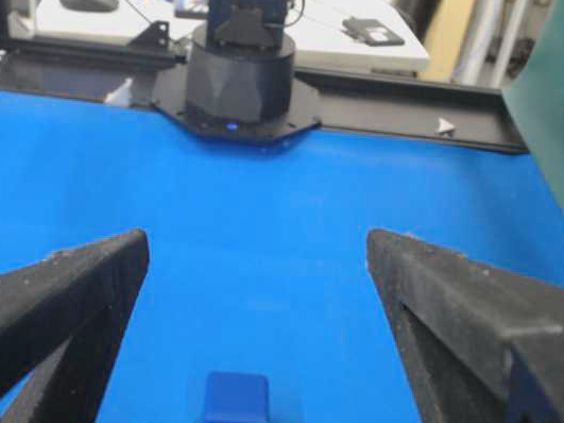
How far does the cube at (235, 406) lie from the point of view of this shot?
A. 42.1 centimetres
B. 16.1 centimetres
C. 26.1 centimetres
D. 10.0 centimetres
A.

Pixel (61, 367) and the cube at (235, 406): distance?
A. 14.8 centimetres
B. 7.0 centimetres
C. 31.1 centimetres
C.

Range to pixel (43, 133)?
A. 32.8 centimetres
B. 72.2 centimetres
B.

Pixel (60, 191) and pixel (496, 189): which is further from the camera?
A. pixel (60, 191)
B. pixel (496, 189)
B.

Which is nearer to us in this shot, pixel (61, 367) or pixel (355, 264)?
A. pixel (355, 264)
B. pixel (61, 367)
B.

